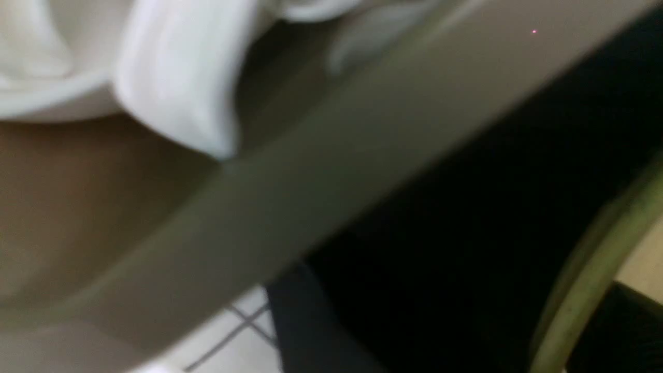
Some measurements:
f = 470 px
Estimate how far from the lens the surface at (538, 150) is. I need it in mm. Roughly 145 mm.
